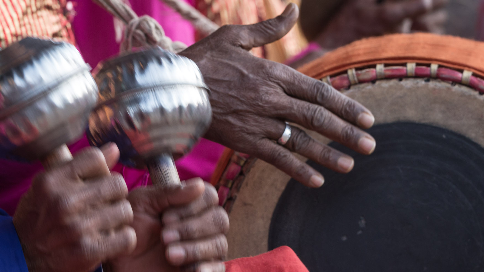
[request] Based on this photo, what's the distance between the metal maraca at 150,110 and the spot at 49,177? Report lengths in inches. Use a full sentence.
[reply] The real-world distance between the metal maraca at 150,110 and the spot at 49,177 is approximately 4.1 inches.
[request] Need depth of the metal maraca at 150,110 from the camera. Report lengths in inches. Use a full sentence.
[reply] The metal maraca at 150,110 appears at a camera distance of 29.2 inches.
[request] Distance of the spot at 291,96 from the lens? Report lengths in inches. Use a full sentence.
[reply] In this image, the depth of the spot at 291,96 is roughly 38.7 inches.
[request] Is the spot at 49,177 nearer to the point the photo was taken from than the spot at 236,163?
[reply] Yes.
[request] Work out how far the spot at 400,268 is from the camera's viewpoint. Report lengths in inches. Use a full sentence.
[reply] The camera is separated from the spot at 400,268 by 39.6 inches.
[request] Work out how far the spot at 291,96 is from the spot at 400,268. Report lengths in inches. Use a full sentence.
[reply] As the crow flies, the spot at 291,96 to the spot at 400,268 is 9.4 inches.
